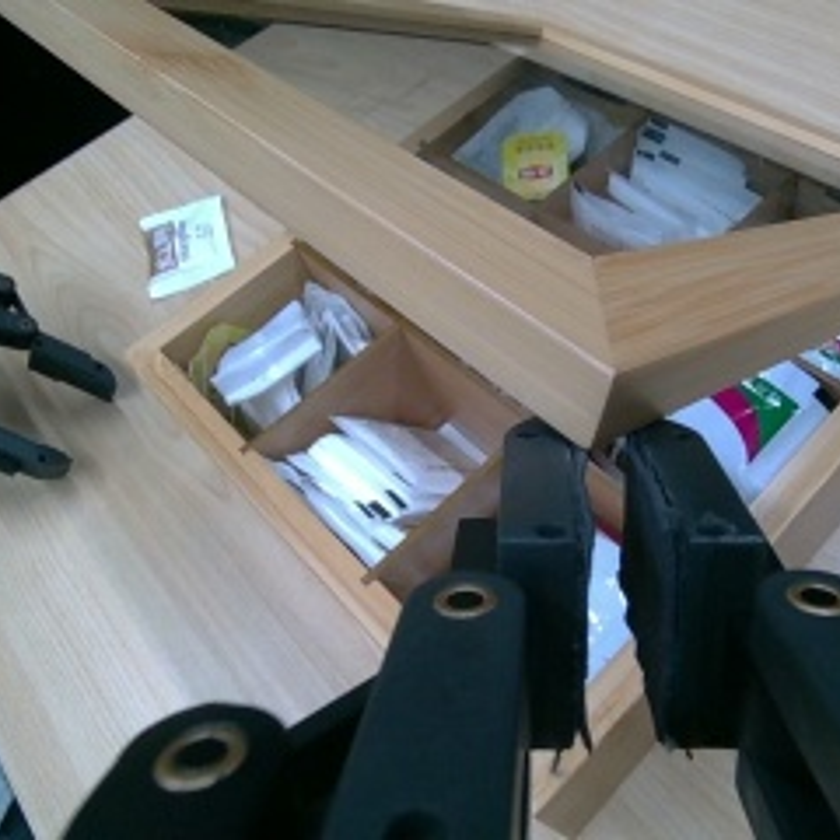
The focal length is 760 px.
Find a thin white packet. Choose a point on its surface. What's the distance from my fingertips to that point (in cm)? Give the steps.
Where the fingertips would meet: at (594, 464), depth ≈ 11.2 cm
Thin white packet: at (187, 236), depth ≈ 43.9 cm
Ahead = object depth − fingertip depth = 43.9 − 11.2 = 32.7 cm
Right of the fingertips ≈ -21.0 cm
Down from the fingertips ≈ -11.3 cm
Total distance = √(ahead² + right² + down²) = √(32.7² + (-21.0)² + (-11.3)²) = 40.5 cm
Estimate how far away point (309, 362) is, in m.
0.28
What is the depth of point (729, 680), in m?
0.08
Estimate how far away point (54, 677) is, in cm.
30.4
